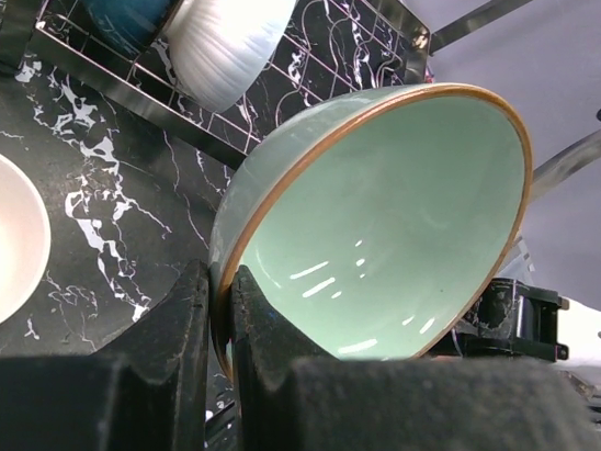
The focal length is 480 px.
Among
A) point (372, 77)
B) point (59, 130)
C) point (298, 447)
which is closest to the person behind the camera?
point (298, 447)

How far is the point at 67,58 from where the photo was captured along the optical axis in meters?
0.298

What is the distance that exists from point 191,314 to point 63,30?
355 mm

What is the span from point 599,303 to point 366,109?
2.475ft

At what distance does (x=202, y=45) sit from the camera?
320 millimetres

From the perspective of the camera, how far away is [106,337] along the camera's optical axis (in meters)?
0.346

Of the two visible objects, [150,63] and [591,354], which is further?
[591,354]

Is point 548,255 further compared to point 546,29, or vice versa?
point 548,255

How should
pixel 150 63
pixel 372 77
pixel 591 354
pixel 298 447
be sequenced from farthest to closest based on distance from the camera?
pixel 372 77, pixel 591 354, pixel 150 63, pixel 298 447

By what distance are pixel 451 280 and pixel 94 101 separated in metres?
0.311

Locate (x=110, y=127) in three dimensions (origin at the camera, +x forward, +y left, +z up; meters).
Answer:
(0.374, 0.158, 0.081)

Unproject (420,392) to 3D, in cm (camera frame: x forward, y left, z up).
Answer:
(3.4, -0.8, -1.1)

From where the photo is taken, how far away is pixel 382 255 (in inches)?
7.71

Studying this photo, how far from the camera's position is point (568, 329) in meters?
0.468

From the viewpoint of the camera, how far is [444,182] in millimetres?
181

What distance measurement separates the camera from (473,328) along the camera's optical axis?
1.594 feet

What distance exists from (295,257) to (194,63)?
0.209 metres

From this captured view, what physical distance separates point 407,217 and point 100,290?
0.255 metres

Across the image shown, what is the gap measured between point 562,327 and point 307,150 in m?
0.436

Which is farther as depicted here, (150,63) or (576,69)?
(576,69)

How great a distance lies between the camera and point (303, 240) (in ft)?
0.591

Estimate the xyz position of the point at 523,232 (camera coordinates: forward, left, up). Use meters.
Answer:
(0.782, -0.336, -0.010)

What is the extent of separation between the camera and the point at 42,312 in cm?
31.8
